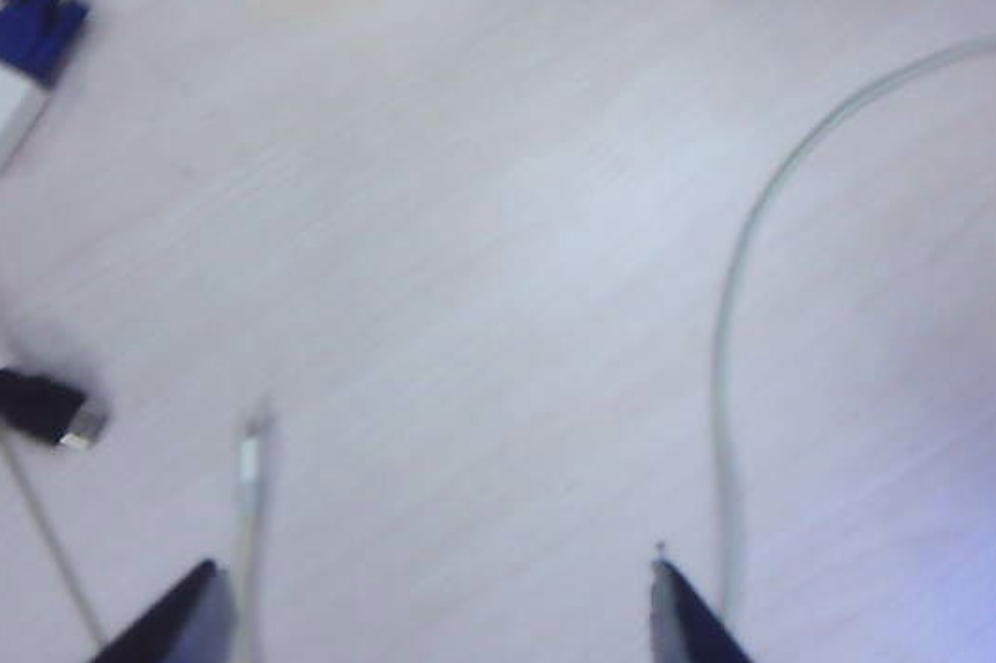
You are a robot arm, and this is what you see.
* **the blue plug @ [29, 30] from gripper fingertips:** 31.5 centimetres
* **sensor-to-black plug @ [43, 405] distance:** 29.5 centimetres
* **the black plug @ [43, 405] sideways distance from gripper:** Left: 15.5 centimetres
